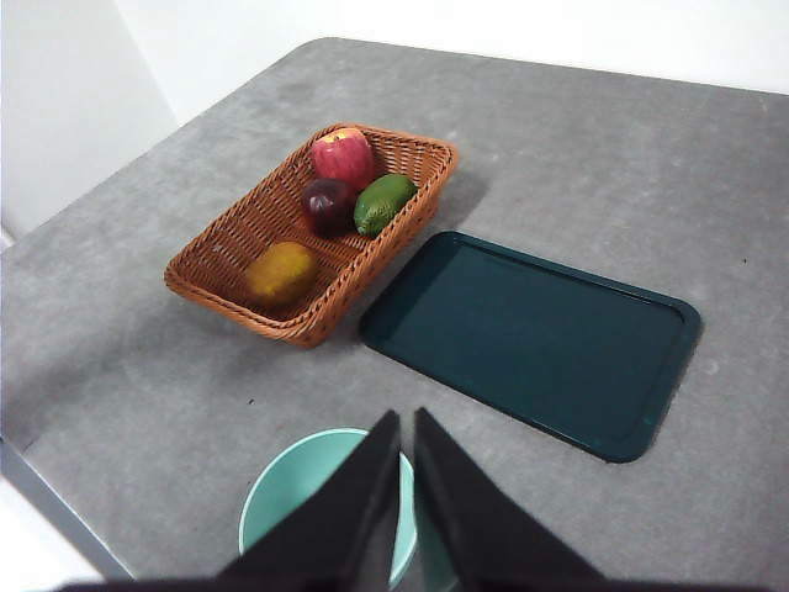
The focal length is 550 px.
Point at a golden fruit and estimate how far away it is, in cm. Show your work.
Location: (280, 273)
Edge pixels: (255, 301), (308, 248)
Size in pixels = √((308 − 255)² + (301 − 248)²) = 75 px
Actual size ≈ 7.3 cm
Distance = focal length × actual size / size in pixels = 550 × 7.3 / 75 = 53.5 cm
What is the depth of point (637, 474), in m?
0.393
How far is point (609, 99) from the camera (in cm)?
71.1
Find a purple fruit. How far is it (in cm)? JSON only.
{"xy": [327, 200], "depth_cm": 57.3}
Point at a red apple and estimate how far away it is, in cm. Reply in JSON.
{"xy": [344, 156], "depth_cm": 60.7}
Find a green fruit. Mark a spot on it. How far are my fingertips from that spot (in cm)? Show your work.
Where the fingertips would meet: pixel (409, 428), depth ≈ 12.3 cm
Green fruit: pixel (384, 200), depth ≈ 56.3 cm
Ahead = object depth − fingertip depth = 56.3 − 12.3 = 44.0 cm
Right of the fingertips ≈ -2.2 cm
Down from the fingertips ≈ -12.5 cm
Straight-line distance = √(ahead² + right² + down²) = √(44.0² + (-2.2)² + (-12.5)²) = 45.8 cm
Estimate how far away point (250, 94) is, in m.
0.910
